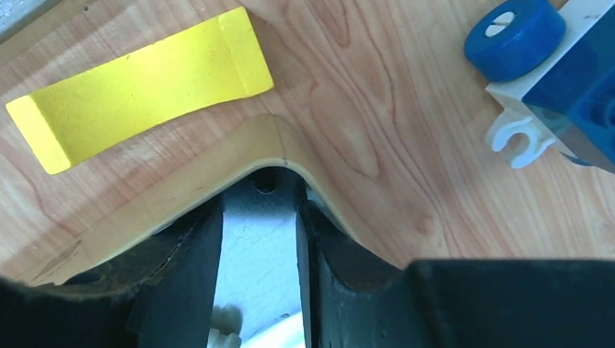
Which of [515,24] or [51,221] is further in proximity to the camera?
[51,221]

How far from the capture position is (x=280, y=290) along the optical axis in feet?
0.576

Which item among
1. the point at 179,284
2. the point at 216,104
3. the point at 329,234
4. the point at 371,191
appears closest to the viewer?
the point at 179,284

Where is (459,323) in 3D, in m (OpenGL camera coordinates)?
(0.012, -0.012, -0.034)

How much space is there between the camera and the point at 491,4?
0.458 ft

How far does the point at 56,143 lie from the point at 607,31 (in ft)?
0.521

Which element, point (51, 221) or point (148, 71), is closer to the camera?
point (148, 71)

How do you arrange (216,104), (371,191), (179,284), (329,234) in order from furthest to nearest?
(371,191)
(216,104)
(329,234)
(179,284)

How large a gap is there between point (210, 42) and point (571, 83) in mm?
101

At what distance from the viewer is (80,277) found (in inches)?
2.97

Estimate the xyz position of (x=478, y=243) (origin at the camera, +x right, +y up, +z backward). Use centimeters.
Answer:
(7.2, -2.9, -17.6)

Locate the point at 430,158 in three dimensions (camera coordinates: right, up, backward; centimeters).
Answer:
(4.7, 0.6, -15.8)

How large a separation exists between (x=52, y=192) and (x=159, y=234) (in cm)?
6.7

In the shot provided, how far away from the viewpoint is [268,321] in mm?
180

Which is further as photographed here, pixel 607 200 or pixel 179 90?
pixel 607 200

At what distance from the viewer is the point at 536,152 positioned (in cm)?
13.7

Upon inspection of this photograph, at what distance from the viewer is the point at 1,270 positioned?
0.149 metres

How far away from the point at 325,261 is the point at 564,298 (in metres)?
0.056

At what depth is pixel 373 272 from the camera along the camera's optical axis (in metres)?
0.080

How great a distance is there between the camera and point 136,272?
0.080 m

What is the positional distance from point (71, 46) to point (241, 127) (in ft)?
0.207

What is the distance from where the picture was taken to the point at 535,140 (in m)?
0.136

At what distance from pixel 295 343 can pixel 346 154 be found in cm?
9.4
